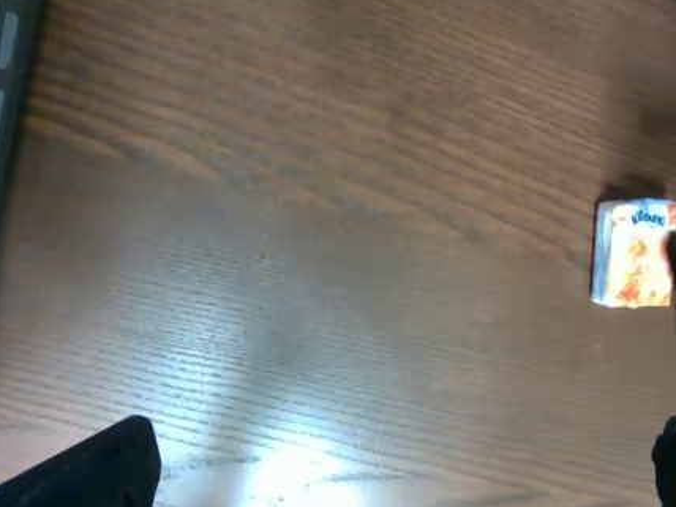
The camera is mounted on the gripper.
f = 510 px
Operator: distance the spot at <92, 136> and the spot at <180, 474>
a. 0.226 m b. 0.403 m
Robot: a
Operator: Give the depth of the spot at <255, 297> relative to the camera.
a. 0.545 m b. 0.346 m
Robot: b
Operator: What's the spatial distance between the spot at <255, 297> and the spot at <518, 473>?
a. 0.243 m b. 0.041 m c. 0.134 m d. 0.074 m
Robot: a
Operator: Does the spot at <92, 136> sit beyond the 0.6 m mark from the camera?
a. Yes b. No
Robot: b
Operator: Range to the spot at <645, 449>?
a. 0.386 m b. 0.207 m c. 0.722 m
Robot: a
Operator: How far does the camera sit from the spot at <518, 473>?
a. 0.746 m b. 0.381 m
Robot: b
